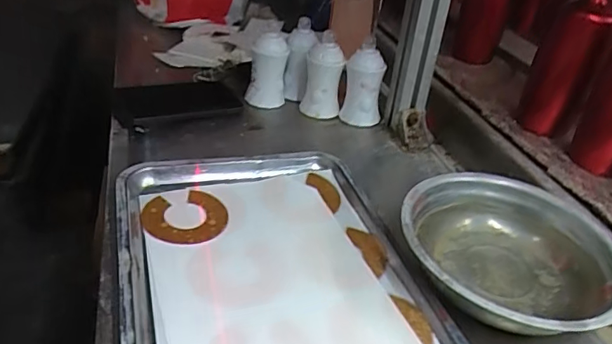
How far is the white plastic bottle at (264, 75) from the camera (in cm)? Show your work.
Endpoints: (271, 31), (263, 109)
Actual span ~ 11.3 cm
Span in the image = sqrt((271 - 263)**2 + (109 - 31)**2) = 78 px
Focal length ~ 500 px
Distance from the camera = focal length * actual span / span in the image = 500 * 11.3 / 78 = 72.4 cm
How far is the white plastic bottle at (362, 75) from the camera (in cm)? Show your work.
Endpoints: (371, 35), (357, 126)
Actual span ~ 13.0 cm
Span in the image = sqrt((371 - 357)**2 + (126 - 35)**2) = 92 px
Distance from the camera = focal length * actual span / span in the image = 500 * 13.0 / 92 = 70.7 cm
